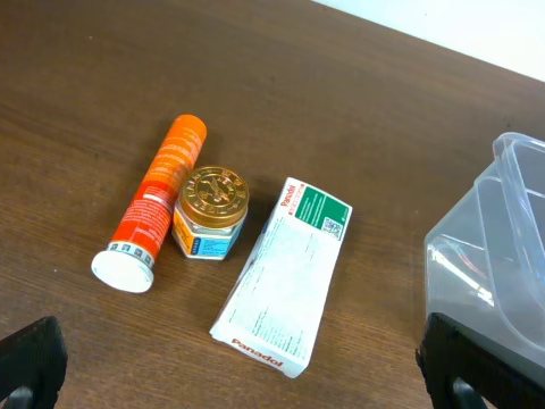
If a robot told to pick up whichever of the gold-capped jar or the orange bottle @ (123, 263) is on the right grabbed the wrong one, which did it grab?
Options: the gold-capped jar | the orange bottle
the orange bottle
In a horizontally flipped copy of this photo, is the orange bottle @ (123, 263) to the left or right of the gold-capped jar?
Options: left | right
right
